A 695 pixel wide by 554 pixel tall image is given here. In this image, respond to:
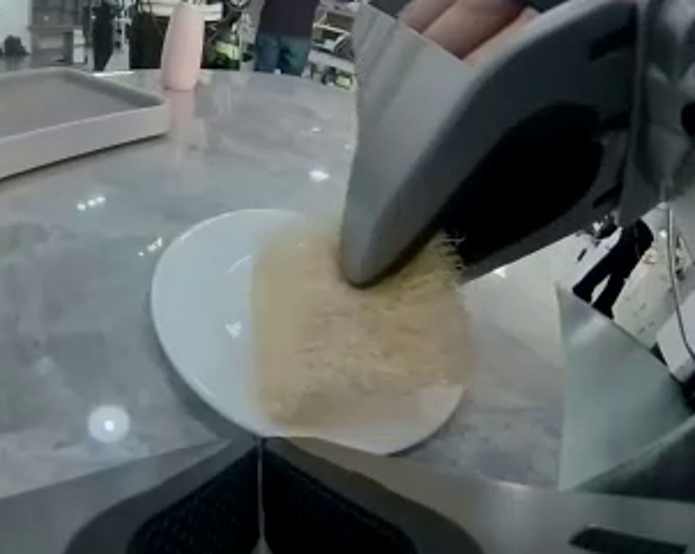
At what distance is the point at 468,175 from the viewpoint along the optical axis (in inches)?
4.56

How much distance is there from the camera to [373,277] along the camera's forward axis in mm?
133

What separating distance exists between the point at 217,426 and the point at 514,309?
222mm

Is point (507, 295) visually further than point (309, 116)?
No

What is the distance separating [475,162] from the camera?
114 millimetres

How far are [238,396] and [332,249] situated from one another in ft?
0.224

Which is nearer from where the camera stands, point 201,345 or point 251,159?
point 201,345

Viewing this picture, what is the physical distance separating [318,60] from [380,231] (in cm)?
279.2

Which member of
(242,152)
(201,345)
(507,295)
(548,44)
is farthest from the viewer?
(242,152)

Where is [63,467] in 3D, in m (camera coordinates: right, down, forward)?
(-0.082, 0.060, 0.074)

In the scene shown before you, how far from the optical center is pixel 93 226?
15.6 centimetres

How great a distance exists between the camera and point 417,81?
0.109m

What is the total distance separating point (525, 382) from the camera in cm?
19.6

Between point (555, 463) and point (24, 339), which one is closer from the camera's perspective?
point (24, 339)

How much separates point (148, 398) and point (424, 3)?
19.6cm

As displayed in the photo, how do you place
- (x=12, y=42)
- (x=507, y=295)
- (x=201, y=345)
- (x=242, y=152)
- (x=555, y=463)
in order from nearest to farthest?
(x=201, y=345) < (x=555, y=463) < (x=507, y=295) < (x=242, y=152) < (x=12, y=42)

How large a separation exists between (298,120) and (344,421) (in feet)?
1.416

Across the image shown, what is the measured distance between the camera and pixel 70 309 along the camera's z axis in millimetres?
114

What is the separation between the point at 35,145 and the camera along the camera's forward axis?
0.528 ft

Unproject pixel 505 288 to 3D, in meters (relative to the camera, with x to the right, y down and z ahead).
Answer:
(0.124, 0.009, 0.275)

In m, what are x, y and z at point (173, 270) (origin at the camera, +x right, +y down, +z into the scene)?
(-0.077, -0.003, 0.142)

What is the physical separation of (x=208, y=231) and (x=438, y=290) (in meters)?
0.118

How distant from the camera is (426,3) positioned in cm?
13.1
